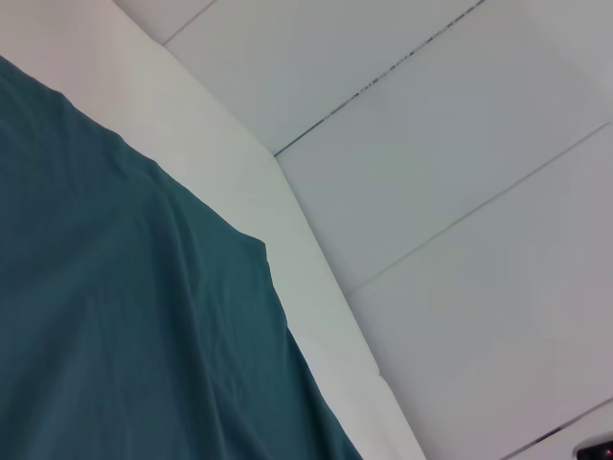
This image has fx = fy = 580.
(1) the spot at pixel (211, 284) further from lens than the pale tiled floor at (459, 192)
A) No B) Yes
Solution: A)
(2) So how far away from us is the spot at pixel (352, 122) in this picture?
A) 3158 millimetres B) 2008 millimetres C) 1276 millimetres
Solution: C)
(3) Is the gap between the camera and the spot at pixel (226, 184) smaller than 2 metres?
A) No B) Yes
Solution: B)
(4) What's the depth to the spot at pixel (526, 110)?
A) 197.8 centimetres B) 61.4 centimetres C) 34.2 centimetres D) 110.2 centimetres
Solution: D)
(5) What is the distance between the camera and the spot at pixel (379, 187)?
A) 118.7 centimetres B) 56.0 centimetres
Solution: A)
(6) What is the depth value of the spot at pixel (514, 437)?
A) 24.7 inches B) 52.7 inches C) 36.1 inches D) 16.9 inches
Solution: C)
